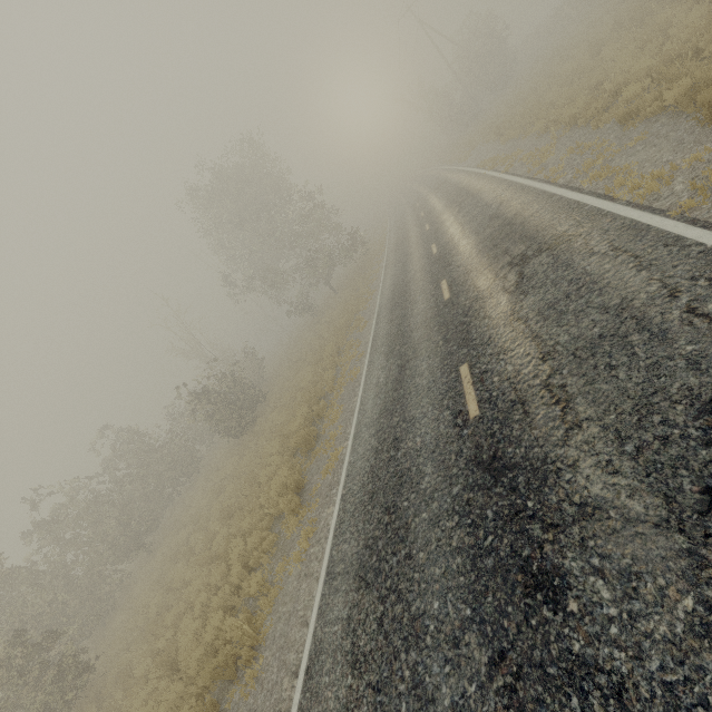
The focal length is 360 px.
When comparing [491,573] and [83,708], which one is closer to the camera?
[491,573]

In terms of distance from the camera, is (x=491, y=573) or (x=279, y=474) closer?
(x=491, y=573)

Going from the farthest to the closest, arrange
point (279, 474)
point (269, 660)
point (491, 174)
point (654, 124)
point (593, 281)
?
point (491, 174)
point (279, 474)
point (654, 124)
point (269, 660)
point (593, 281)

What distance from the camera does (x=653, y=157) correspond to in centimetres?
693

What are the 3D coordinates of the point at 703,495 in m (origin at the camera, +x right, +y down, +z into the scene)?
(2.72, 1.09, 2.79)

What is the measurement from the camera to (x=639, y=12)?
13335 mm

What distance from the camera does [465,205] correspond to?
51.1 ft

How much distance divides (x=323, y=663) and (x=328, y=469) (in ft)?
15.0

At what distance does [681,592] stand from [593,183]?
8.49m

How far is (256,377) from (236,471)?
13.6m

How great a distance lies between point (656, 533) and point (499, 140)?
75.8 feet

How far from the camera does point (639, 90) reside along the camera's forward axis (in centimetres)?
853

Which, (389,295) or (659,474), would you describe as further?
(389,295)

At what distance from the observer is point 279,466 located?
41.4ft

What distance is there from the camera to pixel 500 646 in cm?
318

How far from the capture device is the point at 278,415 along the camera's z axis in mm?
18076

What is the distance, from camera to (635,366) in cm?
400

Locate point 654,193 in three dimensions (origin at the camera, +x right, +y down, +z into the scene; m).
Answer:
(5.12, -2.79, 6.13)

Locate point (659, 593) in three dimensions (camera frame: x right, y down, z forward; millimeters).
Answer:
(2216, 1737, 2605)

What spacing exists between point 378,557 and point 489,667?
7.54 ft

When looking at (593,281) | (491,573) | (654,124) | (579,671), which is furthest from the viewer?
(654,124)

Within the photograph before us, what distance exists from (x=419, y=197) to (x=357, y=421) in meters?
26.7

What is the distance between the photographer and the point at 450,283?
10.4 meters
